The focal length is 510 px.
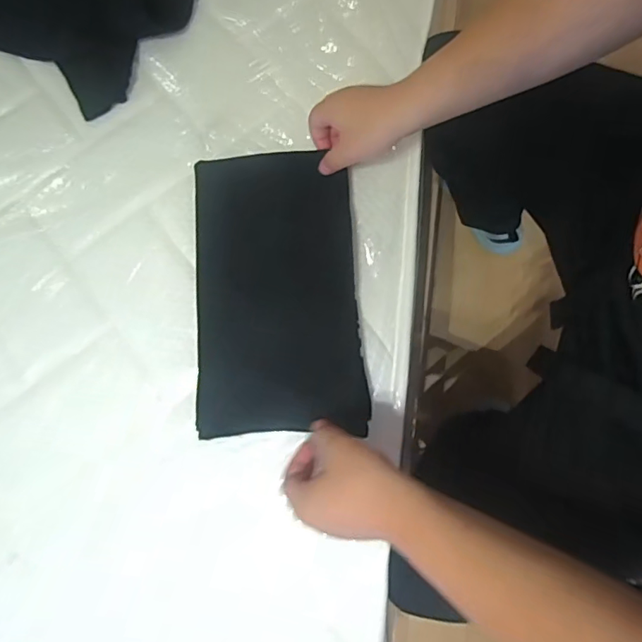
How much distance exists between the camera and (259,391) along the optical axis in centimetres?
55.3

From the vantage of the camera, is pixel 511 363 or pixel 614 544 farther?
pixel 511 363

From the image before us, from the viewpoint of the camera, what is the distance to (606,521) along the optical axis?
0.469m

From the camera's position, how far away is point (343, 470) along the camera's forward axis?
0.451 m

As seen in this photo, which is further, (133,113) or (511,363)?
(511,363)

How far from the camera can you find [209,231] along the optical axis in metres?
0.574

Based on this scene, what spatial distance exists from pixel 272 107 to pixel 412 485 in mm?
434

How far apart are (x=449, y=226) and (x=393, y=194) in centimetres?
45.7

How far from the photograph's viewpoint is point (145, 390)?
586 millimetres

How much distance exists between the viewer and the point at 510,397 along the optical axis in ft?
3.254

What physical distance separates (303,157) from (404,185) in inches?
4.86

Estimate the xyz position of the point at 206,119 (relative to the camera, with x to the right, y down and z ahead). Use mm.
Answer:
(-134, -237, 575)

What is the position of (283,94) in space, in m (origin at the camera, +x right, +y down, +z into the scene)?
(-0.045, -0.273, 0.580)

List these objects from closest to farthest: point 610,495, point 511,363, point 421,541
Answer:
point 421,541 → point 610,495 → point 511,363

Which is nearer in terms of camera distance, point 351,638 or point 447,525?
point 447,525

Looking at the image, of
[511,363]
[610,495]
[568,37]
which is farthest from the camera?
[511,363]

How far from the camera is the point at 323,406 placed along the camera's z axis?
1.814ft

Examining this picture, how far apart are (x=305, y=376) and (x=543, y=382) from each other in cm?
25.3

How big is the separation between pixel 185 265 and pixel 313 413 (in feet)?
0.701

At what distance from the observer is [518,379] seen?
1003 millimetres

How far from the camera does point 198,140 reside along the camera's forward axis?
1.879 ft

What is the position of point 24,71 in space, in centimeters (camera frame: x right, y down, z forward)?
(-35.9, -30.3, 59.5)

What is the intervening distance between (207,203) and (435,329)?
0.593 metres
